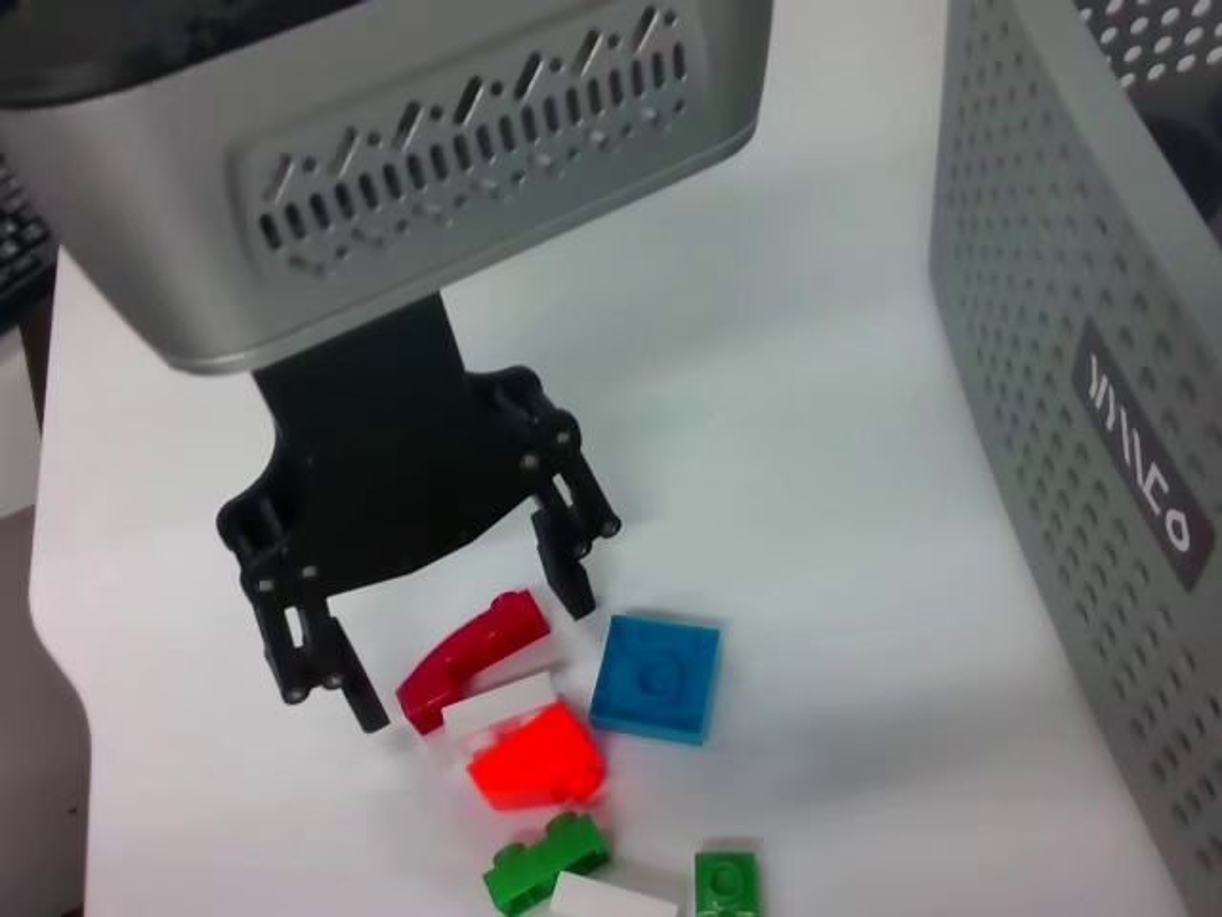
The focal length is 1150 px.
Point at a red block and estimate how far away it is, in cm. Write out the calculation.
Pixel: (510, 625)
Endpoints: (404, 715), (535, 602)
Apparent span = √((535 − 404)² + (715 − 602)²) = 173 px
Real span ≈ 4.7 cm
Depth = focal length × real span / apparent span = 1150 × 4.7 / 173 = 31.2 cm
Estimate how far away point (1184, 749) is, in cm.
23.9
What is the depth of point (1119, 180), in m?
0.197
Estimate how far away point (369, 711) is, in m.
0.304
